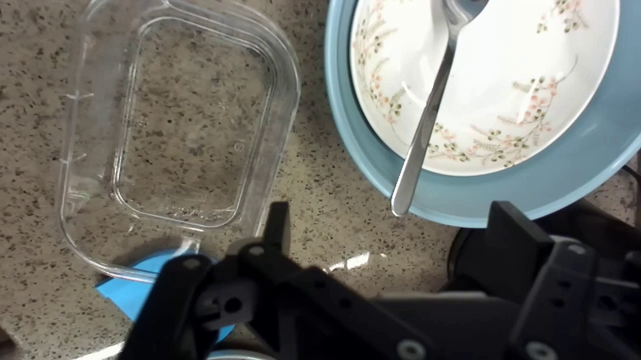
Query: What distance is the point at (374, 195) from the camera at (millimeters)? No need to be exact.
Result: 328 mm
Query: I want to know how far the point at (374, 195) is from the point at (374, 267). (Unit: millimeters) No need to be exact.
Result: 77 mm
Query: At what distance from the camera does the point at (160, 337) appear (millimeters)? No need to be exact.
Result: 80 mm
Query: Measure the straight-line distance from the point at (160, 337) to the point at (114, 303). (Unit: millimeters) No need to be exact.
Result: 301 mm
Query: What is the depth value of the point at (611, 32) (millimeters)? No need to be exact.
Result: 244 mm
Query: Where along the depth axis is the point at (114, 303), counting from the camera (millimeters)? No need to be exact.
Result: 330 mm
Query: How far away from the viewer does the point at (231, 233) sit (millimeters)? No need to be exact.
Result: 321 mm
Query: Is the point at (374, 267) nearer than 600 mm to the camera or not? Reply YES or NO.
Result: YES
